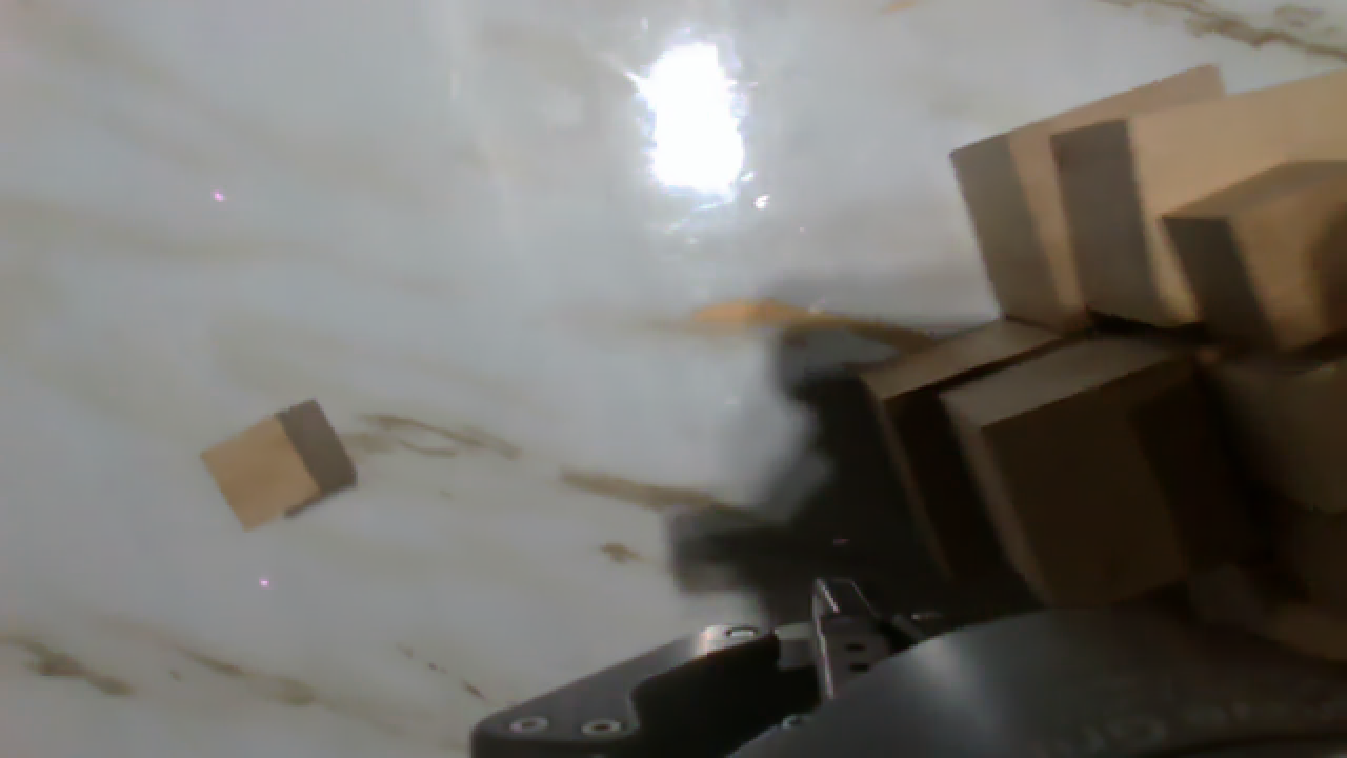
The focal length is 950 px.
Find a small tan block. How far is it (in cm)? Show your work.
Location: (278, 466)
Edges: (258, 424), (299, 506)
Size in the image = √((299 − 258)² + (506 − 424)²) = 92 px
Physical size ≈ 3.0 cm
Distance from the camera = focal length × physical size ÷ size in the image = 950 × 3.0 ÷ 92 = 31.0 cm
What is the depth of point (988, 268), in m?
0.318
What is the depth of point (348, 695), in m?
0.354
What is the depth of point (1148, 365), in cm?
21.6
